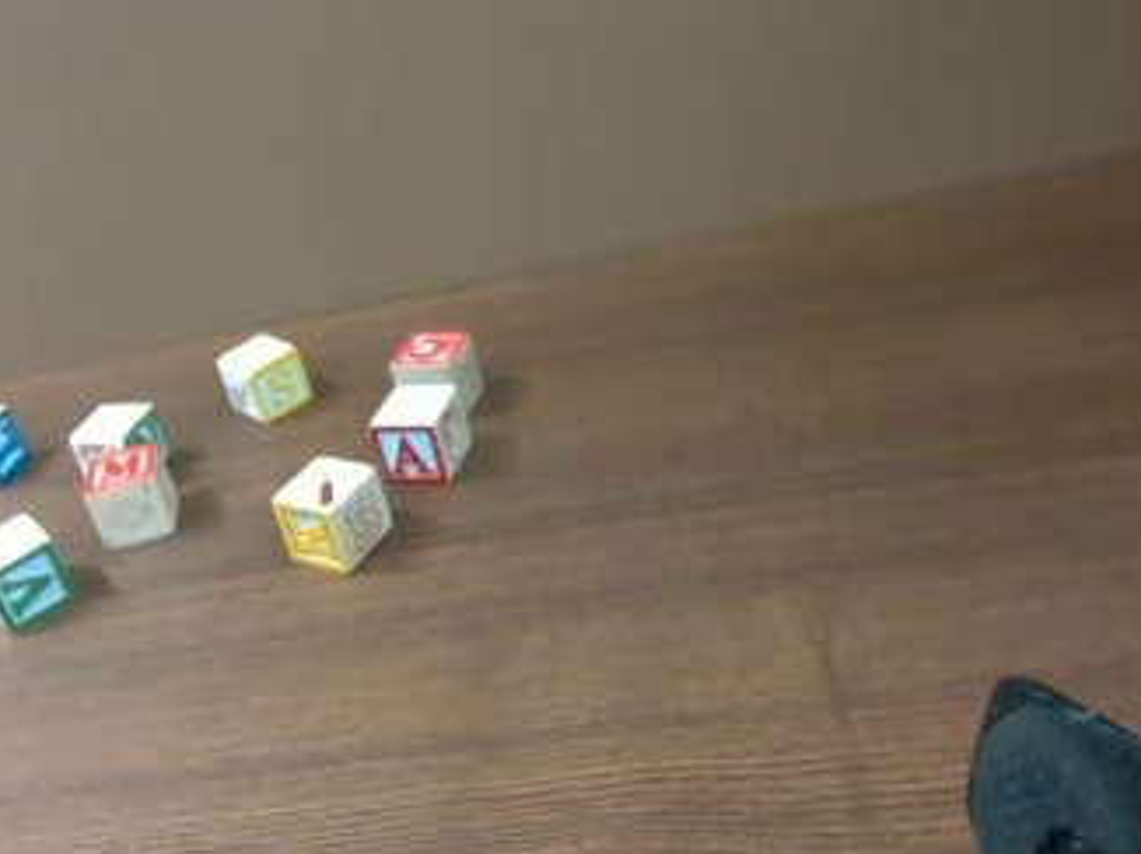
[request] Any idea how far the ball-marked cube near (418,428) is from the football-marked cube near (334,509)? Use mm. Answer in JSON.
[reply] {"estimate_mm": 57}
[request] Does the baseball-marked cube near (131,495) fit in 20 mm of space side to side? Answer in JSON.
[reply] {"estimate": false}
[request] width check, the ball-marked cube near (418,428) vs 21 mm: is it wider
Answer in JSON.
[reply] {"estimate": true}
